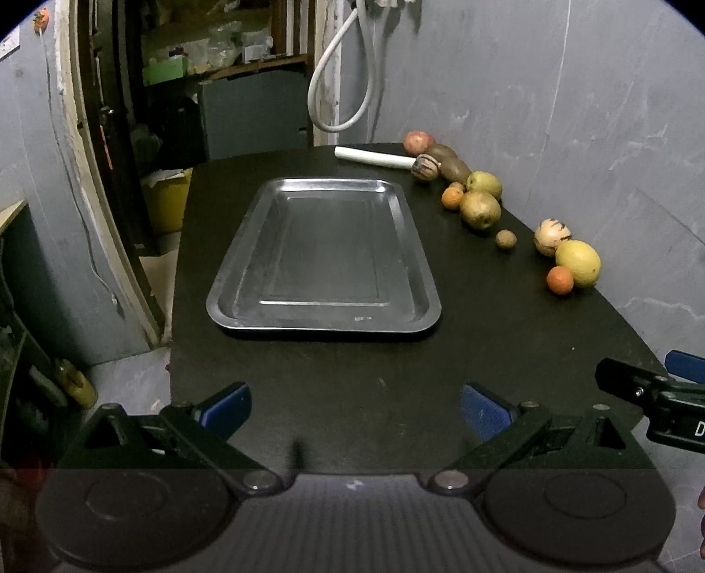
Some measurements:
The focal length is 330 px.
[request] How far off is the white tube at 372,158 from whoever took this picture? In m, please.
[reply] Looks like 0.547 meters.
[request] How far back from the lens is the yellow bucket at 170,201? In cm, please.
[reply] Somewhere near 151.0 centimeters.
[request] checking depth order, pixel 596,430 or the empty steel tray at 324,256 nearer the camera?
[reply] Pixel 596,430 is nearer.
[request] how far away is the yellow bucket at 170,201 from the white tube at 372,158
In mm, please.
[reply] Just about 1454 millimeters.
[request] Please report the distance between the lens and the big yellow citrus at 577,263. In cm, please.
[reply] 31.3 centimeters.
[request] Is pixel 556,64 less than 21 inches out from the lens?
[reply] Yes.
